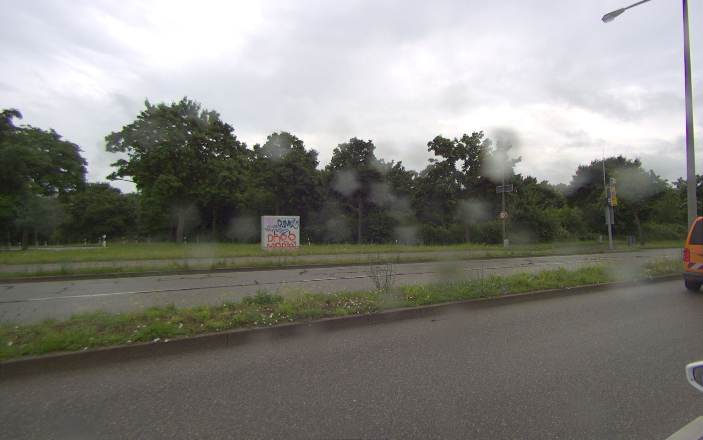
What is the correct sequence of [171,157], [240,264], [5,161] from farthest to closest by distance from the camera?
[171,157], [5,161], [240,264]

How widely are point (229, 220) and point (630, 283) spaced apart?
55.0 metres

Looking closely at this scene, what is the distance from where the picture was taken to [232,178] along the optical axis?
32838mm

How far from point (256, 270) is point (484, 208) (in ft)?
235

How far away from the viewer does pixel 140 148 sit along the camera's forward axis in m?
32.2

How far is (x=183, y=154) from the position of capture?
33003 mm

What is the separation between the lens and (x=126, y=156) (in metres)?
35.9

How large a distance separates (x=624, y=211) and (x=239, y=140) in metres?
52.2

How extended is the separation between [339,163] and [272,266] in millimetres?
27135

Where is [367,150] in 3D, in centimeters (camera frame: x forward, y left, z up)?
(4044, -145, 775)

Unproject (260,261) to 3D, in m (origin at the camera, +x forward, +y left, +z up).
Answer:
(13.88, 3.61, -1.45)

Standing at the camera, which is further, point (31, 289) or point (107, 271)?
point (107, 271)

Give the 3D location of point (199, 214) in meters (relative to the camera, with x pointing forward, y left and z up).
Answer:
(55.12, 23.70, 1.15)

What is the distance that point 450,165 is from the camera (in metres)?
38.6

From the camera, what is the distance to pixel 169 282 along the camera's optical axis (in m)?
9.43

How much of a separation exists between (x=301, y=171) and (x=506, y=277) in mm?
40239

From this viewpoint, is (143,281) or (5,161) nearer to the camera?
(143,281)

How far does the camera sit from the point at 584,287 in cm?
839

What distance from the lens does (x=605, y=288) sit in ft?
28.3

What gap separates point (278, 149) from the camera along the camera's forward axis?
45280mm

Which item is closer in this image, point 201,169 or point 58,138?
point 201,169

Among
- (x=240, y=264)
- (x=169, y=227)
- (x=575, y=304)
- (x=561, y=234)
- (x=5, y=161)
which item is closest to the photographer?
(x=575, y=304)

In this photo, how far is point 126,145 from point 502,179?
36818 mm
